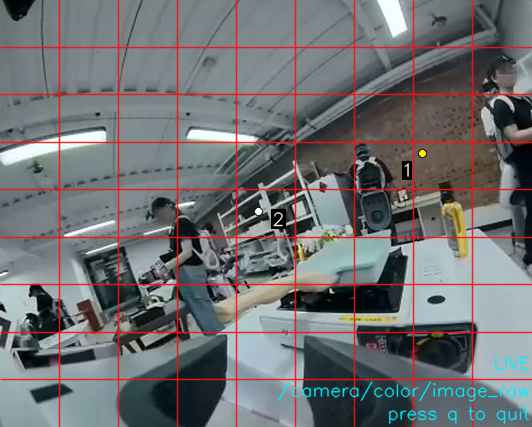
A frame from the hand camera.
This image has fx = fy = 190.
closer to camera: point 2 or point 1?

point 1

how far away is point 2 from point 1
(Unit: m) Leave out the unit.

3.49

